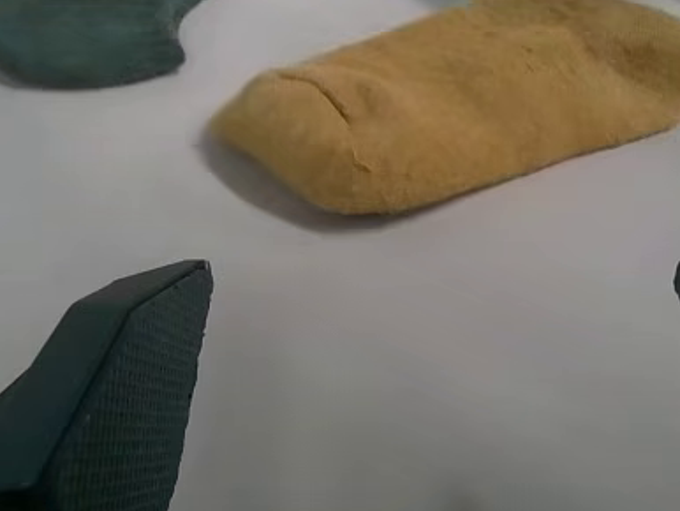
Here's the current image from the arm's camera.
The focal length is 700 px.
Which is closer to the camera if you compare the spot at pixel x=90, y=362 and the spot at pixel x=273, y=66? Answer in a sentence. The nearer one is the spot at pixel x=90, y=362.
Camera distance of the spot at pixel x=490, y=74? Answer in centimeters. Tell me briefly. 20.7 cm, roughly.
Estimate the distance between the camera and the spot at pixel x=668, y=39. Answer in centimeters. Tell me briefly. 22.9 cm.
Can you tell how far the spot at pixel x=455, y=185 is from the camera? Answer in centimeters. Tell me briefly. 18.5 cm or so.
